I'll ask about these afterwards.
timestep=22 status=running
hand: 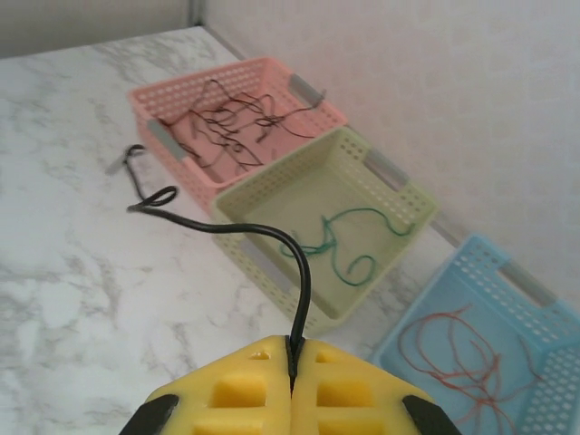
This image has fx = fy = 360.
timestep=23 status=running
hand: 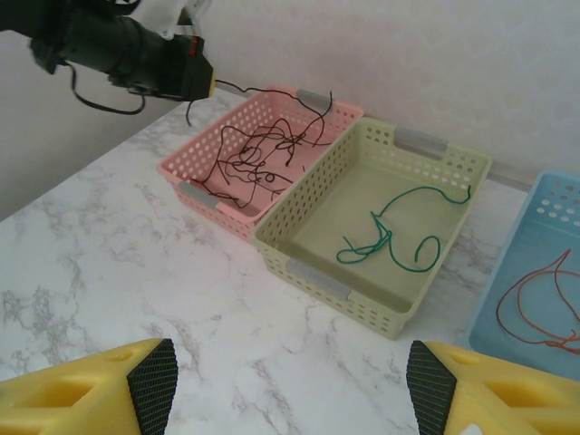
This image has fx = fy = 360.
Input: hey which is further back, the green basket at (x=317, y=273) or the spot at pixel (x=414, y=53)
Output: The spot at pixel (x=414, y=53).
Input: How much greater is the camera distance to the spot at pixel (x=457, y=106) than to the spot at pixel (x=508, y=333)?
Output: 6.1 in.
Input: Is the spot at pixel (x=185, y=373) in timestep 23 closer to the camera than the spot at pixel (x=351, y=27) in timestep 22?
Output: Yes.
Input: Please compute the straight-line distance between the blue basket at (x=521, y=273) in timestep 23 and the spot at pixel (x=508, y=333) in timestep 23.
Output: 3.5 in.
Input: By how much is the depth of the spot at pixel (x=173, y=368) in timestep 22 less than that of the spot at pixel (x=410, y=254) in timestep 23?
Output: 3.9 in.
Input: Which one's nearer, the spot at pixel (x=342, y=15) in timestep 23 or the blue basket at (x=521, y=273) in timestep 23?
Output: The blue basket at (x=521, y=273) in timestep 23.
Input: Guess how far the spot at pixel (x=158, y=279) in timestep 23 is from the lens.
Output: 20.3 in.
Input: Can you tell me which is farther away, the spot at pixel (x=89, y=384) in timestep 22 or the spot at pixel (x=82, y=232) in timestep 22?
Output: The spot at pixel (x=82, y=232) in timestep 22.
